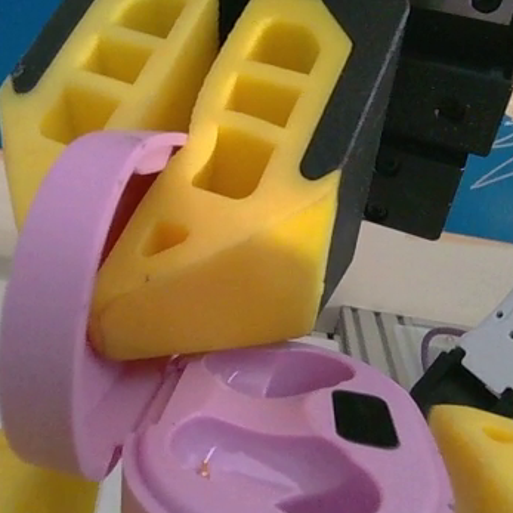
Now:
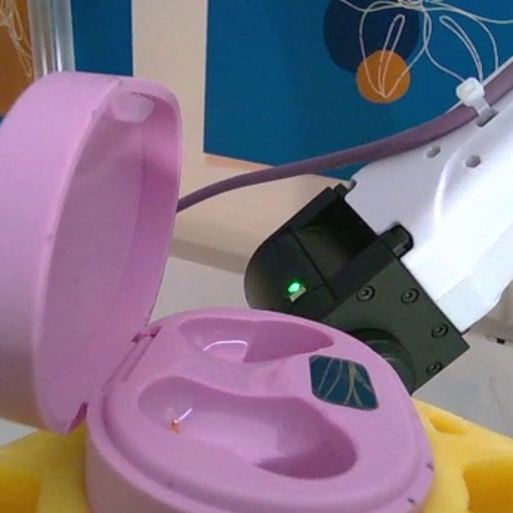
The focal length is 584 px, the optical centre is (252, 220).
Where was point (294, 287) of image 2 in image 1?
hidden
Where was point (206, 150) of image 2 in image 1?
out of view
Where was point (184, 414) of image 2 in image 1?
moved
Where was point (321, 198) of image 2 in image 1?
moved
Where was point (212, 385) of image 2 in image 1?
moved
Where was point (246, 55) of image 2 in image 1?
[2, 28]
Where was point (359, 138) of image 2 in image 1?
hidden
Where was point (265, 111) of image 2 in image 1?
hidden
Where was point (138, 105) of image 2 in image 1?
moved
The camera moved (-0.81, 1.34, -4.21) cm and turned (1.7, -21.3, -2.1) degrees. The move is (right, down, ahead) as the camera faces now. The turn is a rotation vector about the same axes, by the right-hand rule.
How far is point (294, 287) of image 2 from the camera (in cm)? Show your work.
In image 1: hidden, so can't triangulate
Estimated depth ≈ 22.0 cm
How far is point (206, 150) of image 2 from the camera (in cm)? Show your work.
In image 1: out of view, so can't triangulate
Estimated depth ≈ 79.7 cm
